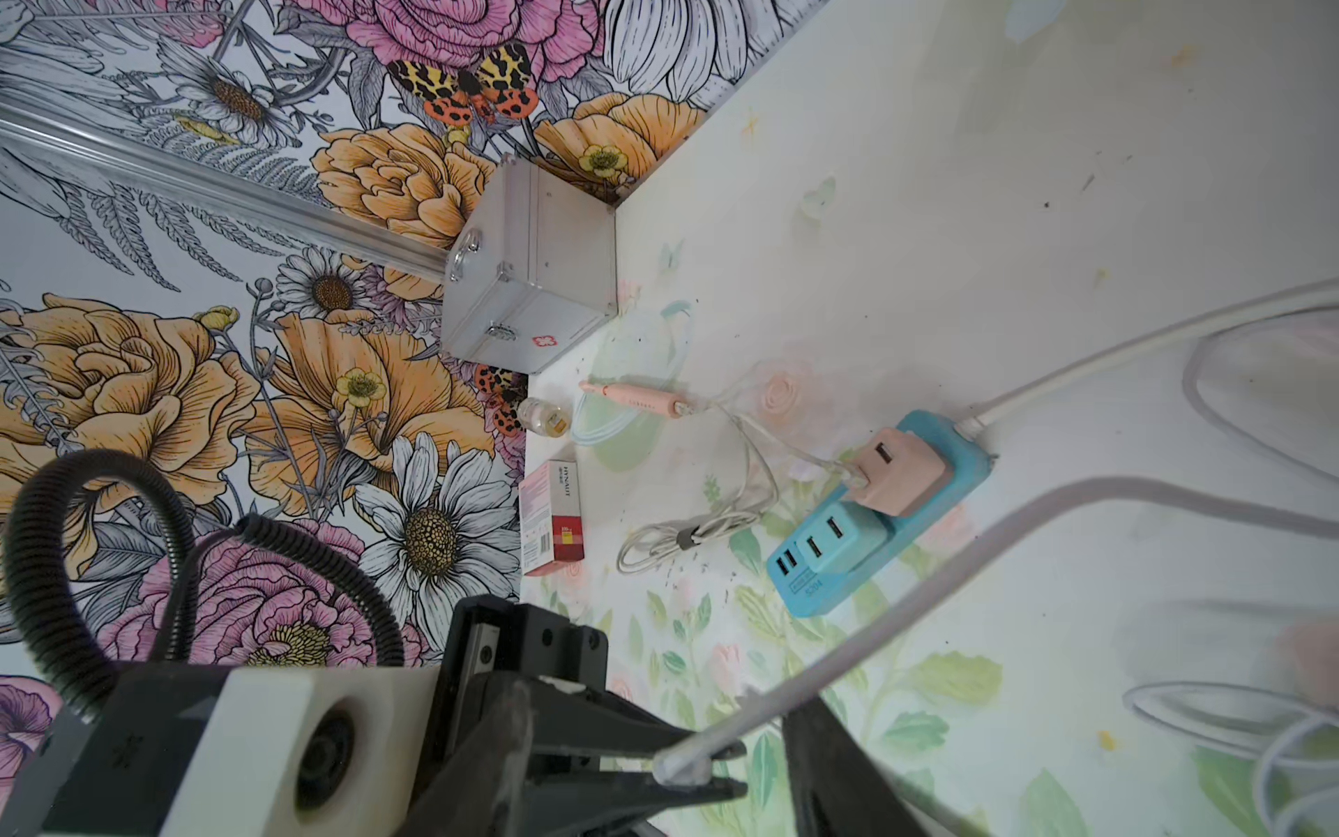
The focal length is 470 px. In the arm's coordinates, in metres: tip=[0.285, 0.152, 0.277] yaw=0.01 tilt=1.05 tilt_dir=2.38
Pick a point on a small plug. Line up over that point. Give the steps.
Small plug: pixel (899, 463)
Where the gripper would land: (1039, 597)
Error right in the image ~ -0.035 m
Error up in the image ~ 0.067 m
Image right, in the arm's axes = (cos(yaw), sin(yaw)) = (cos(0.01), sin(0.01)) = (1.000, 0.010)
Image up, in the arm's axes = (-sin(yaw), cos(yaw)) = (-0.010, 1.000)
Move = error right * image right + error up * image up = -0.035 * (1.000, 0.010) + 0.067 * (-0.010, 1.000) = (-0.036, 0.067) m
New position = tip + move = (0.285, 0.152) + (-0.036, 0.067) = (0.249, 0.219) m
Length of the move = sqrt((-0.036)**2 + 0.067**2) = 0.076 m
Lined up before the move (within 0.02 m)? 0.076 >= 0.02, so no
